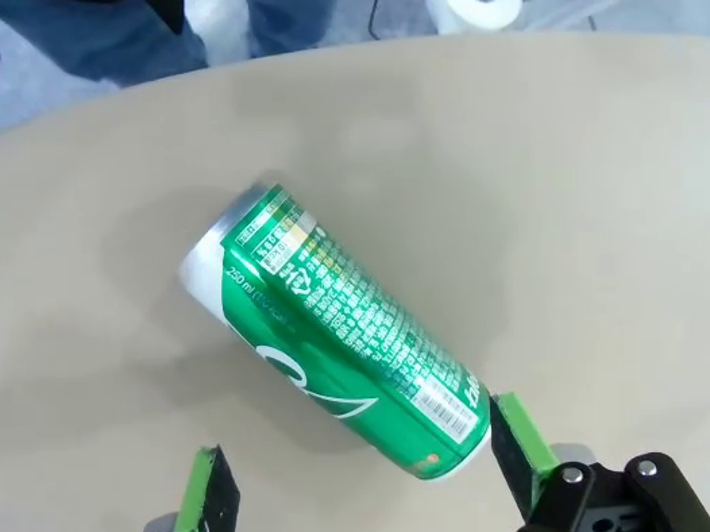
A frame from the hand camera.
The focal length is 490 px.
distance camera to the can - 159mm
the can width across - 48mm
